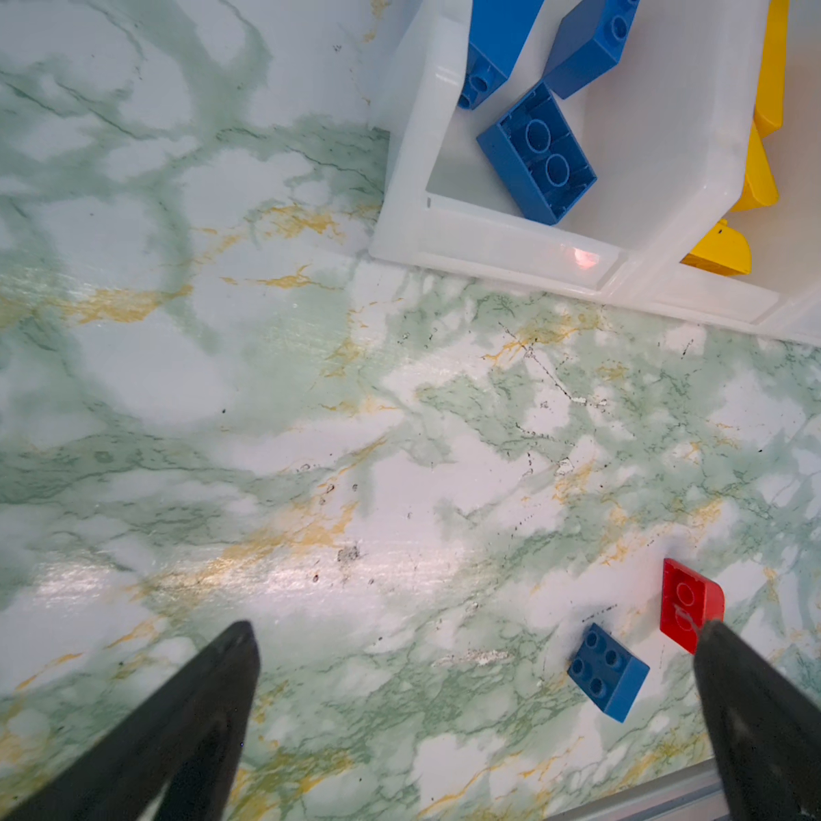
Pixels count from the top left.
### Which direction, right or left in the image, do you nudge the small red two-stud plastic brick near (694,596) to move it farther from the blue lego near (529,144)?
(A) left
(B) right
B

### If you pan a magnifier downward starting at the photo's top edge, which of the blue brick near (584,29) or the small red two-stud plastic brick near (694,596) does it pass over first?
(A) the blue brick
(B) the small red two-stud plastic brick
A

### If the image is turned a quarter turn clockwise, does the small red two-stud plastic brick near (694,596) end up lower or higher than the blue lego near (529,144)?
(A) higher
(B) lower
B

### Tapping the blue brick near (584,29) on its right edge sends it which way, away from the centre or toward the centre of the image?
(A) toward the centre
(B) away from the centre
A

